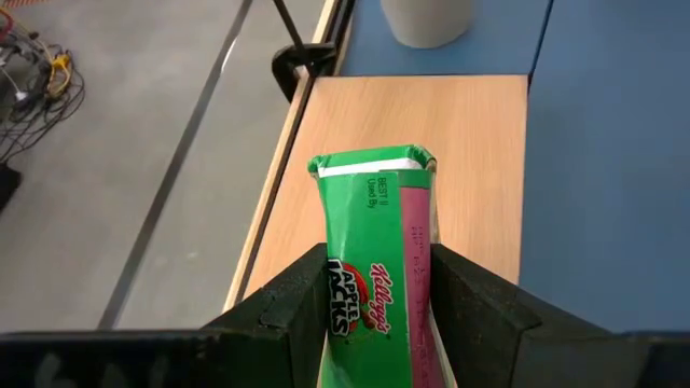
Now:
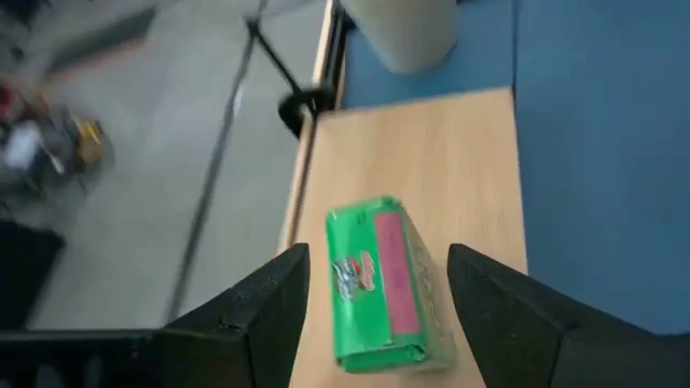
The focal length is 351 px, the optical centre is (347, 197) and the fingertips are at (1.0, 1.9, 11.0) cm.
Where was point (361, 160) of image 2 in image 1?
[356, 131]
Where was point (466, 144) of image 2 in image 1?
[471, 130]
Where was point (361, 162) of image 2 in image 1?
[356, 133]
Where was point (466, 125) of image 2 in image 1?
[474, 110]
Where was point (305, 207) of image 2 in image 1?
[287, 173]
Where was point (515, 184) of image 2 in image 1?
[518, 177]
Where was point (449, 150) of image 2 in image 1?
[452, 133]
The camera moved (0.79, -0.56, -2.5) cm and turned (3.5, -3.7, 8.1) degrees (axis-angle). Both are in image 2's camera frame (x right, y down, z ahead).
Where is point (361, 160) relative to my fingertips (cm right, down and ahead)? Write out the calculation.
In image 1: (356, 131)
Lens distortion: small
Corrected for the turn = (356, 131) rotated by (-3.5, 3.7, -8.1) degrees = (371, 151)
Parallax in x = 371 - 361 = 10 px
Pixels from centre = 371 - 347 = 24 px
Depth = (focal length · move right - pixels from centre · move ahead) / parallax = (351 · 0.79 - 24 · (-2.5)) / 10 = (277.29 - (-60)) / 10 = 337.29 / 10 = 33.7 cm
Right of the camera = (x - centre x) · depth / focal length = (361 - 347) · 33.7 / 351 = 1.3 cm
Down from the camera = (y - centre y) · depth / focal length = (160 - 197) · 33.7 / 351 = -3.6 cm
Offset = (right, down, depth) - fingertips = (1.3, -3.6, 33.7) - (1.0, 1.9, 11.0) = (0.3, -5.5, 22.7) cm
Between the fingers? no
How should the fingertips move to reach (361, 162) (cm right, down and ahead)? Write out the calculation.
In image 1: (356, 133)
Lens distortion: small
Corrected for the turn = (356, 133) rotated by (-3.5, 3.7, -8.1) degrees = (371, 153)
Parallax in x = 371 - 361 = 10 px
Pixels from centre = 371 - 347 = 24 px
Depth = (focal length · move right - pixels from centre · move ahead) / parallax = (351 · 0.79 - 24 · (-2.5)) / 10 = (277.29 - (-60)) / 10 = 337.29 / 10 = 33.7 cm
Right of the camera = (x - centre x) · depth / focal length = (361 - 347) · 33.7 / 351 = 1.3 cm
Down from the camera = (y - centre y) · depth / focal length = (162 - 197) · 33.7 / 351 = -3.4 cm
Offset = (right, down, depth) - fingertips = (1.3, -3.4, 33.7) - (1.0, 1.9, 11.0) = (0.3, -5.3, 22.7) cm
Between the fingers? no
